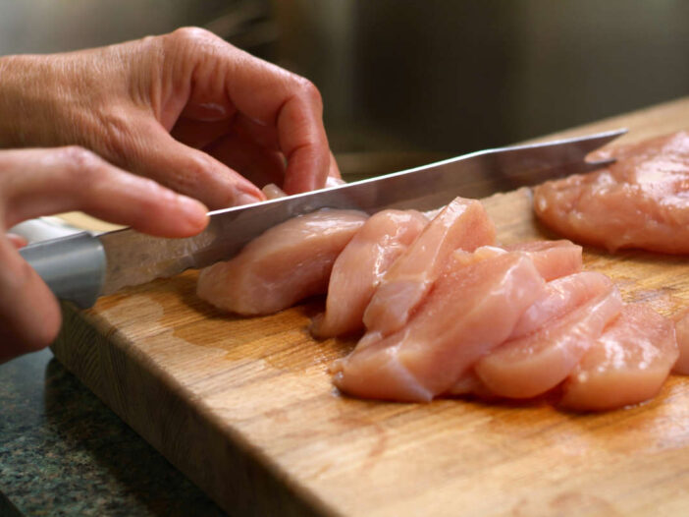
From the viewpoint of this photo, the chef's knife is 42.0 cm away.
